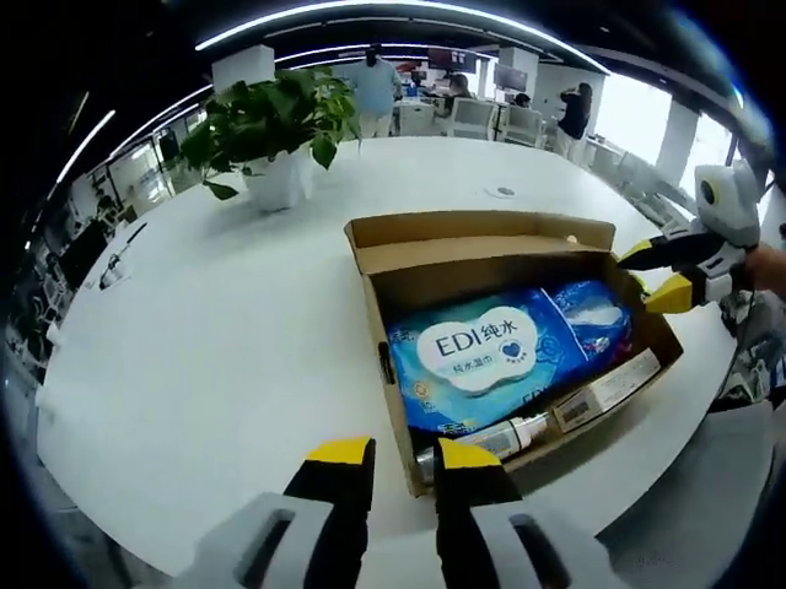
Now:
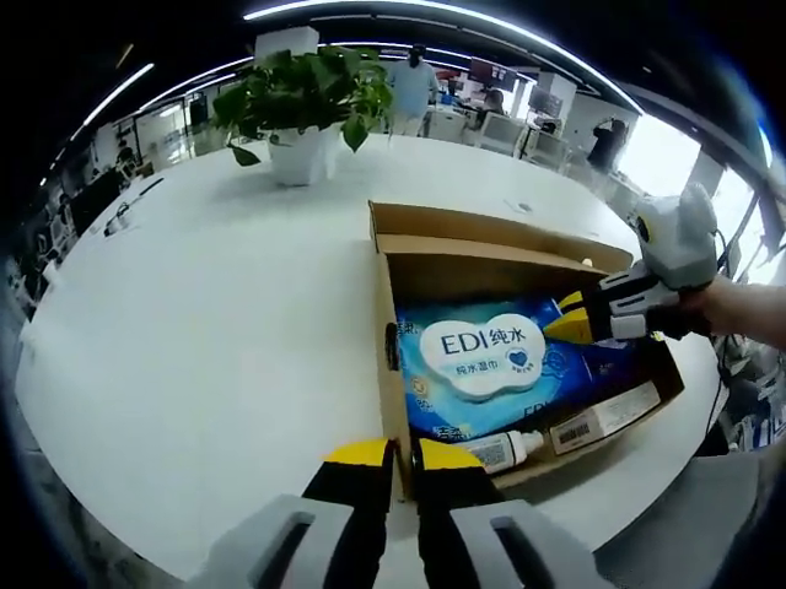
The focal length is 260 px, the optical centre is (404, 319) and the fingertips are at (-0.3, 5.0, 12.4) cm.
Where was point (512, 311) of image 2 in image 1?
[501, 303]
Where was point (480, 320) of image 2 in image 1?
[471, 318]
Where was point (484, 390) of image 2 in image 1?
[482, 385]
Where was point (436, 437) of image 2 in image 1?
[443, 434]
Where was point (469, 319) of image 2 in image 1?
[461, 319]
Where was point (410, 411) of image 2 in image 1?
[413, 415]
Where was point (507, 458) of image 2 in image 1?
[512, 444]
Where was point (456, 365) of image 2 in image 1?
[452, 364]
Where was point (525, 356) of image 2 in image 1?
[518, 347]
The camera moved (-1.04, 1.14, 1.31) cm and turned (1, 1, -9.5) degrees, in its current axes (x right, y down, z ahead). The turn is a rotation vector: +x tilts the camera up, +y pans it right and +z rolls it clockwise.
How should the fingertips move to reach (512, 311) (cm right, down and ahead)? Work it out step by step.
Same point in image 1: (501, 303)
Lens distortion: too large to triangulate
Estimated depth ≈ 22.3 cm
Right of the camera ≈ 9.9 cm
Down from the camera ≈ -0.8 cm
From the fingertips = (right, down, depth) - fingertips = (9.9, -0.8, 22.3) - (-0.3, 5.0, 12.4) = (10.2, -5.8, 9.9) cm
Between the fingers? no
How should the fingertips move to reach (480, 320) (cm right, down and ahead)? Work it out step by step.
Same point in image 1: (471, 318)
Lens distortion: too large to triangulate
Estimated depth ≈ 21.5 cm
Right of the camera ≈ 6.5 cm
Down from the camera ≈ 0.1 cm
From the fingertips = (right, down, depth) - fingertips = (6.5, 0.1, 21.5) - (-0.3, 5.0, 12.4) = (6.8, -4.9, 9.1) cm
Between the fingers? no
